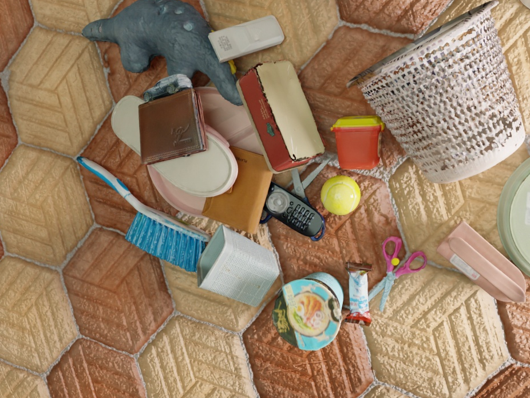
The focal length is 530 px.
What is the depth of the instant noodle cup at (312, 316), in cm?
85.5
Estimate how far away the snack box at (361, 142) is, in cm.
83.2
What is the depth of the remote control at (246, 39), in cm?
85.8
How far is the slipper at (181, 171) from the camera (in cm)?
89.5
